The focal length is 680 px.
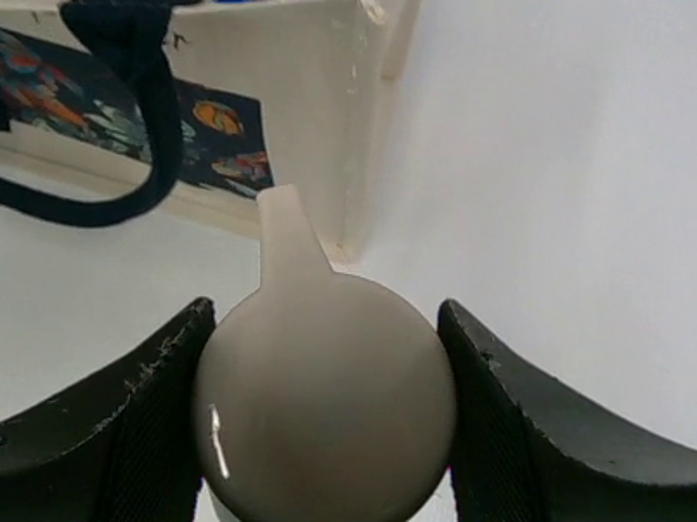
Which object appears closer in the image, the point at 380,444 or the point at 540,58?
the point at 380,444

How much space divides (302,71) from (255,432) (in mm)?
170

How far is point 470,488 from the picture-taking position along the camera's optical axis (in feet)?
0.39

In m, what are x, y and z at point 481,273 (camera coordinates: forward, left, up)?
(0.459, -0.089, -0.008)

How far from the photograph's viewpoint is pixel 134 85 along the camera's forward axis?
225 millimetres

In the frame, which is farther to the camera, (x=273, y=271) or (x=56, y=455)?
(x=273, y=271)

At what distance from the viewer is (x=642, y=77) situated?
513 millimetres

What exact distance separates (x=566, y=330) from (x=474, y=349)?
365 mm

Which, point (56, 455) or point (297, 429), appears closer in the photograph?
point (56, 455)

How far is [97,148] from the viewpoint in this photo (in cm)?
42.9

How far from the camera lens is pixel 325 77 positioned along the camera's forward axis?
0.823ft

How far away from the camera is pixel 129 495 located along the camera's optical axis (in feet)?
0.29

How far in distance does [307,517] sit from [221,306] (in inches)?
12.83

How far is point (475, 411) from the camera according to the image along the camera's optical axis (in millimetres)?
112

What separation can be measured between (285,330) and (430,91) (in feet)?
1.29

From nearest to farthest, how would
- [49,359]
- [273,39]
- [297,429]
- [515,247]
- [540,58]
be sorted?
1. [297,429]
2. [273,39]
3. [49,359]
4. [515,247]
5. [540,58]

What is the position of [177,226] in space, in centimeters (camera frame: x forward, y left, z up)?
(43.8, 11.1, 2.3)

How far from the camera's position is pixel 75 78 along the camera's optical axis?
0.33m

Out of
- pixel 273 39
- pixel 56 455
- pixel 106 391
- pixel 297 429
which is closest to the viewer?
pixel 56 455

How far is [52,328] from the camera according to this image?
16.27 inches

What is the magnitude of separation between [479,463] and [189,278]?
13.56 inches

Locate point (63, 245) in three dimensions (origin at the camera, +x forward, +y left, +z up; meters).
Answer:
(0.426, 0.180, 0.010)

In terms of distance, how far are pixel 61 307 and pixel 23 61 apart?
0.16 m
